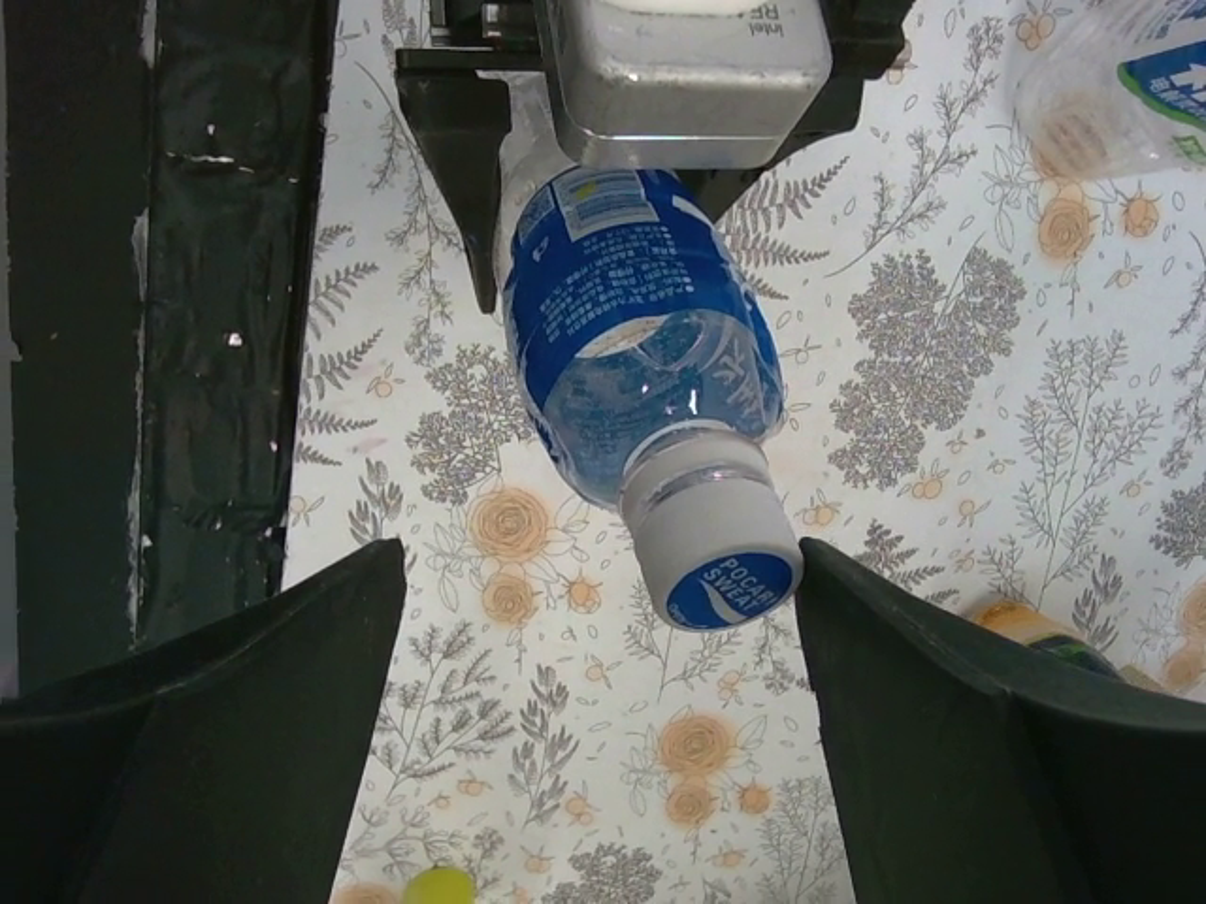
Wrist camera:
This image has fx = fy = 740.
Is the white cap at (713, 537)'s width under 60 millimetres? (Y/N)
Y.
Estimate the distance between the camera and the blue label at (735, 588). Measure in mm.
129
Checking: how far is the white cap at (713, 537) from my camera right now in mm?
124
